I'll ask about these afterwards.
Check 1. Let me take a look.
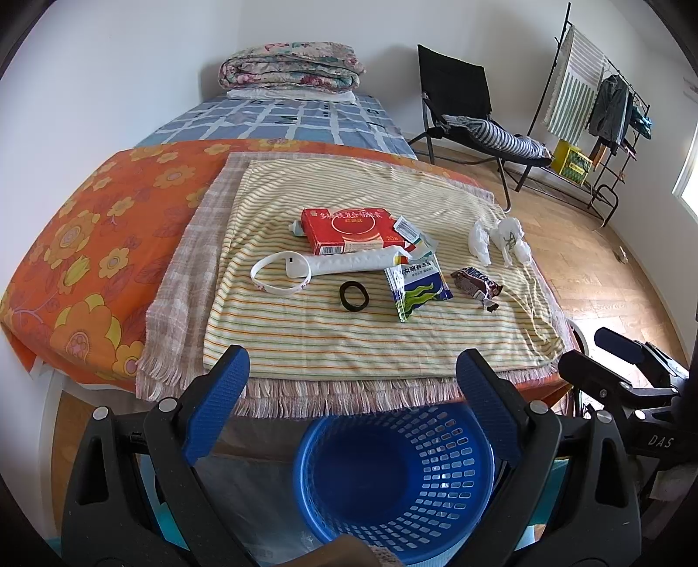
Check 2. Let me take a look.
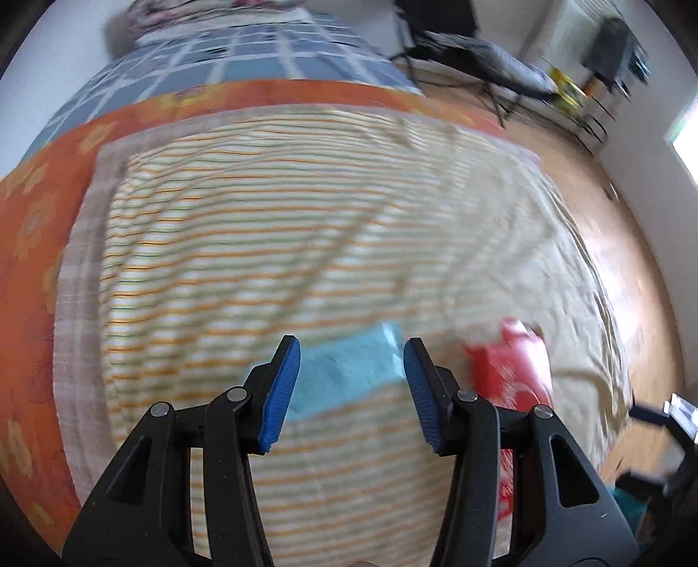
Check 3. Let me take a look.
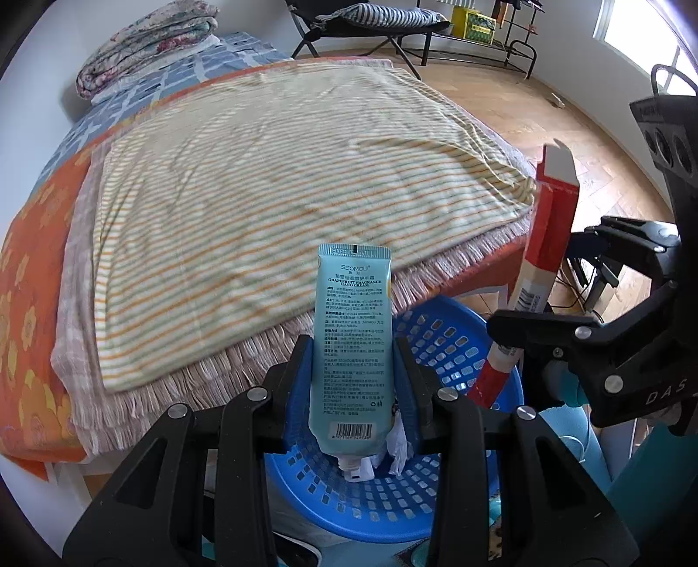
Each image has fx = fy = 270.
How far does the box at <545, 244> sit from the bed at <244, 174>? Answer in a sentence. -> The distance of the bed at <244, 174> from the box at <545, 244> is about 0.263 metres.
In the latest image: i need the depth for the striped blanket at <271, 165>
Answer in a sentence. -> The picture puts the striped blanket at <271, 165> at a depth of 0.256 metres.
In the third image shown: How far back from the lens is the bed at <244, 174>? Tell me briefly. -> The bed at <244, 174> sits 0.249 metres from the camera.
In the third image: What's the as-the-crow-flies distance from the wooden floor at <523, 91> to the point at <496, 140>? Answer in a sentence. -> Measured point to point, the wooden floor at <523, 91> and the point at <496, 140> are 1.999 metres apart.
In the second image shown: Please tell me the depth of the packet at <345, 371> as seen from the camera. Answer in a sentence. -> In camera coordinates, the packet at <345, 371> has a depth of 0.149 metres.
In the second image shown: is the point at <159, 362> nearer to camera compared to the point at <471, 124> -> Yep.
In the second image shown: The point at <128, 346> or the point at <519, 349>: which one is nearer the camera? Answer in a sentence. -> Of the point at <128, 346> and the point at <519, 349>, the camera is closer to the point at <128, 346>.
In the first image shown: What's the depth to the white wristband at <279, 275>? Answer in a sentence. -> The white wristband at <279, 275> lies at roughly 0.328 metres from the camera.
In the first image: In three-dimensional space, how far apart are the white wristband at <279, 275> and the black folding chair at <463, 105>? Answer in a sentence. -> The distance of the white wristband at <279, 275> from the black folding chair at <463, 105> is about 1.677 metres.
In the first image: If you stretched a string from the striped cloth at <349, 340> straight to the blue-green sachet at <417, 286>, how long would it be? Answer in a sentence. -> From the striped cloth at <349, 340> to the blue-green sachet at <417, 286> it is 0.112 metres.
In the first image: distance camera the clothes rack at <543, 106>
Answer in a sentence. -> The clothes rack at <543, 106> is at a depth of 1.355 metres.
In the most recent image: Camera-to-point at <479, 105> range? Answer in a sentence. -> The range from the camera to the point at <479, 105> is 1.090 metres.
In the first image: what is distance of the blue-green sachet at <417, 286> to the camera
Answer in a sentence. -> The picture puts the blue-green sachet at <417, 286> at a depth of 0.332 metres.
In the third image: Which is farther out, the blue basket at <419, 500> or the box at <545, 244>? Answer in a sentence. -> Of the blue basket at <419, 500> and the box at <545, 244>, the camera is farther from the blue basket.
